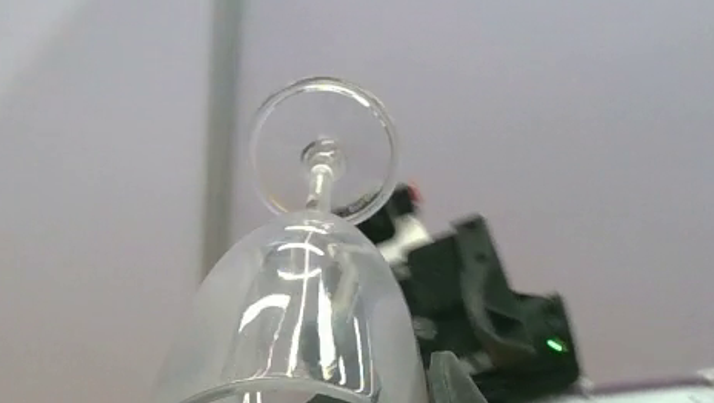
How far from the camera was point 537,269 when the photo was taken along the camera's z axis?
85.2 cm

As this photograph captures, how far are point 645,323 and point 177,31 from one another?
72.6 centimetres

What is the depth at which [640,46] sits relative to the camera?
2.522 feet

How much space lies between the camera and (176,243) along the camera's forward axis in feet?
3.325

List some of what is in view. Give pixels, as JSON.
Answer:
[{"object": "wine glass", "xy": [305, 316]}]

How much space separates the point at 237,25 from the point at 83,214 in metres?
0.343

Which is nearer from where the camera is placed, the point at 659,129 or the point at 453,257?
the point at 453,257

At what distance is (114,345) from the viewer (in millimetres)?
930

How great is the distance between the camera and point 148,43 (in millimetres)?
903

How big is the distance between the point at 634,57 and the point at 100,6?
63.0 cm

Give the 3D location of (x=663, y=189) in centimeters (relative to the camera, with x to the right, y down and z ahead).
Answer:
(36.8, -1.4, 77.4)

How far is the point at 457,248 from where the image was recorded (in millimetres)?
426

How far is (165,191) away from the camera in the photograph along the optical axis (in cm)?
97.3

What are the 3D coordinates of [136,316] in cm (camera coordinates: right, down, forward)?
(-31.3, 16.5, 95.9)

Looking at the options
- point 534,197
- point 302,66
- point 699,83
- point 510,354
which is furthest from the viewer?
point 302,66

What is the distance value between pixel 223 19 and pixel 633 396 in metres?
0.748

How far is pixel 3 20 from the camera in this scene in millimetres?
733

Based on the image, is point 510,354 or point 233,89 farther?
point 233,89
